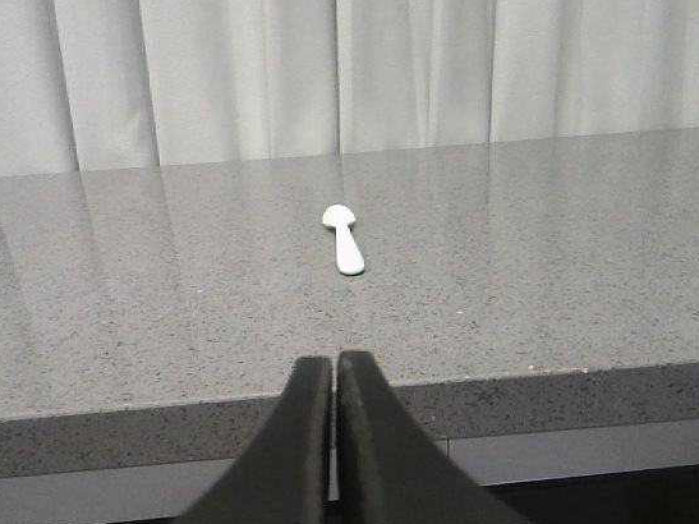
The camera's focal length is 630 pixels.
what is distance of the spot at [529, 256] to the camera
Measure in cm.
about 53.9 centimeters
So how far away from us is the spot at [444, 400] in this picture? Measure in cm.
about 37.6 centimeters
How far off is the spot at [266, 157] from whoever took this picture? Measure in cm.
about 96.5 centimeters
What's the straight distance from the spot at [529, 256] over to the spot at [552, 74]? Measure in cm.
about 51.2 centimeters
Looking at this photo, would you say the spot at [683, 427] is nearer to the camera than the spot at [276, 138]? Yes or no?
yes
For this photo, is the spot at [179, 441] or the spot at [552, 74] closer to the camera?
the spot at [179, 441]
